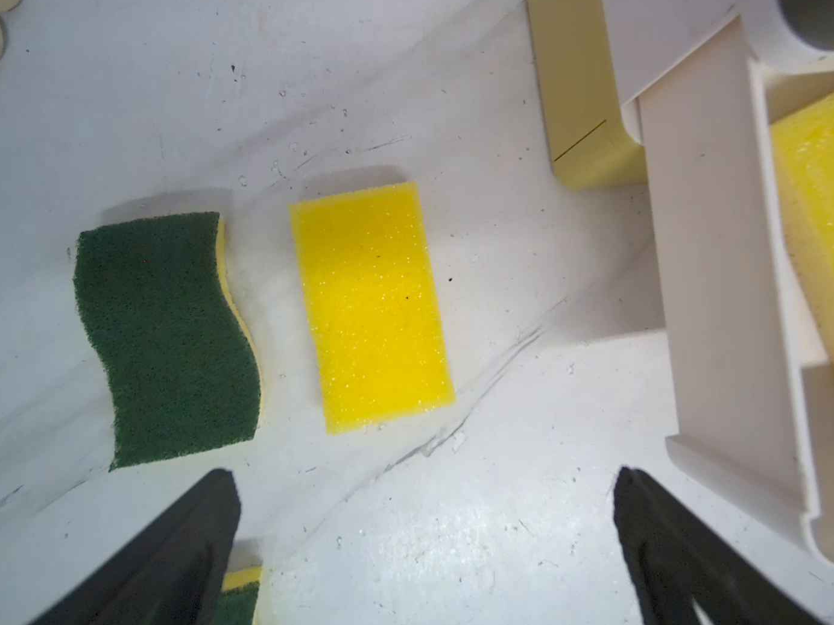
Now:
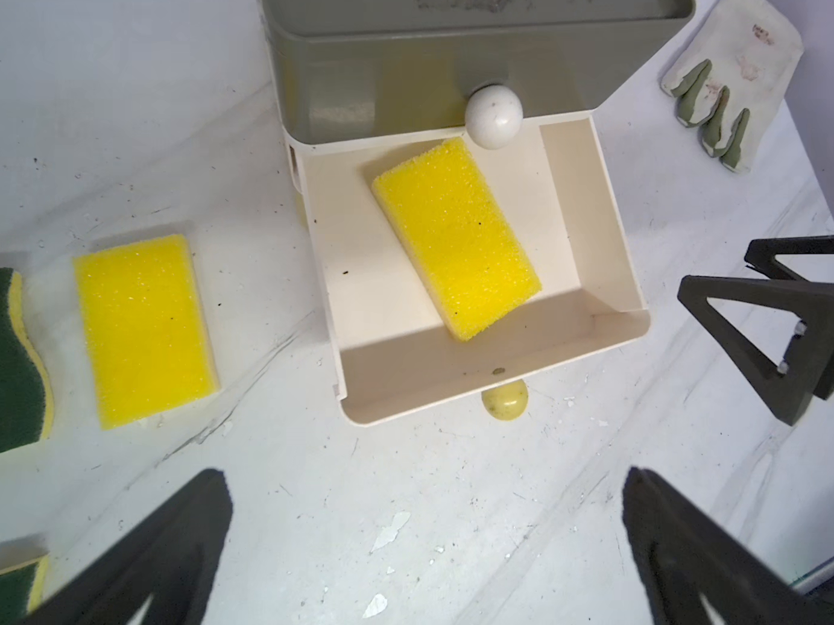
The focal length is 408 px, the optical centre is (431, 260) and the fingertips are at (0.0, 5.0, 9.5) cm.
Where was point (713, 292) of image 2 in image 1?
out of view
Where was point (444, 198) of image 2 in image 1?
out of view
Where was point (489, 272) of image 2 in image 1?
out of view
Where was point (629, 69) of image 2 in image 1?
out of view
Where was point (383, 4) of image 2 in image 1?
out of view
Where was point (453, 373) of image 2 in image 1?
out of view
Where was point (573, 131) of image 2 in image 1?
out of view
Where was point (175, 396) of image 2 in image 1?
[410, 400]
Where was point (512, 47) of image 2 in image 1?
out of view
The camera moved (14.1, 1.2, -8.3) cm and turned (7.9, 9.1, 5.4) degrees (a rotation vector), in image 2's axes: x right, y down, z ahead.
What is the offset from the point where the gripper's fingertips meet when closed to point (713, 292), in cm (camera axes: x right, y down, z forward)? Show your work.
Same point in image 1: out of view, so can't triangulate
Depth by eye ≈ 22.9 cm
Right of the camera = (x - centre x) · depth / focal length = (713 - 431) · 22.9 / 408 = 15.8 cm
Down from the camera = (y - centre y) · depth / focal length = (292 - 260) · 22.9 / 408 = 1.8 cm
From the fingertips = (right, down, depth) - fingertips = (15.8, 1.8, 22.9) - (0.0, 5.0, 9.5) = (15.8, -3.2, 13.4) cm
Between the fingers? no
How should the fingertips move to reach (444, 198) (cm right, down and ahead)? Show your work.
Same point in image 1: out of view, so can't triangulate
Depth by eye ≈ 27.3 cm
Right of the camera ≈ 0.9 cm
Down from the camera ≈ -3.9 cm
From the fingertips = (right, down, depth) - fingertips = (0.9, -3.9, 27.3) - (0.0, 5.0, 9.5) = (0.9, -8.9, 17.8) cm
Between the fingers? no
